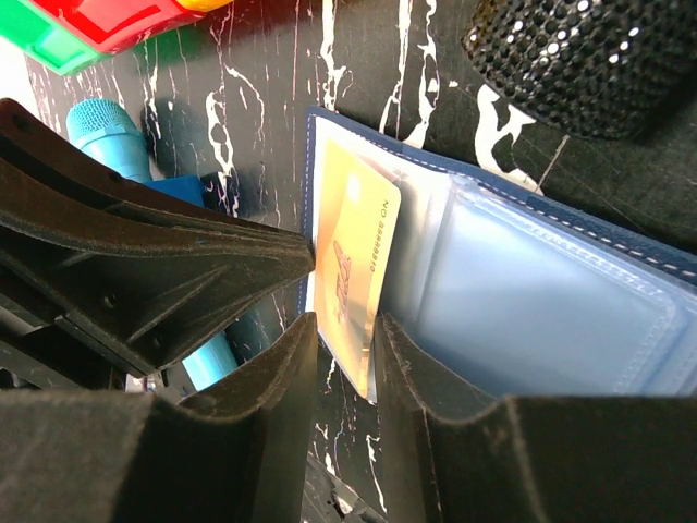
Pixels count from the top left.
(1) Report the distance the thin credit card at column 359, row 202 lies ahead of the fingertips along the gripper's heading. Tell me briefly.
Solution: Approximately 0.9 inches.
